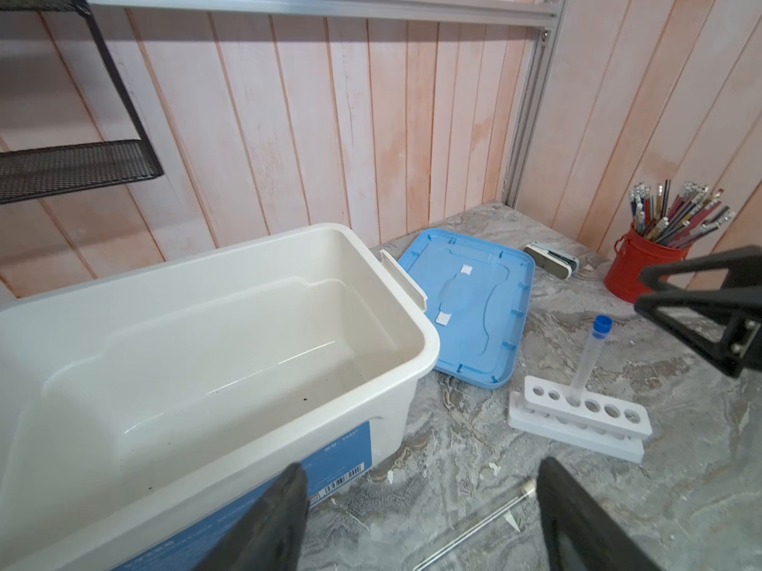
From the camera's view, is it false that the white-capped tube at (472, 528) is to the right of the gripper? no
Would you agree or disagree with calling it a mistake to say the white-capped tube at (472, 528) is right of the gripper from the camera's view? disagree
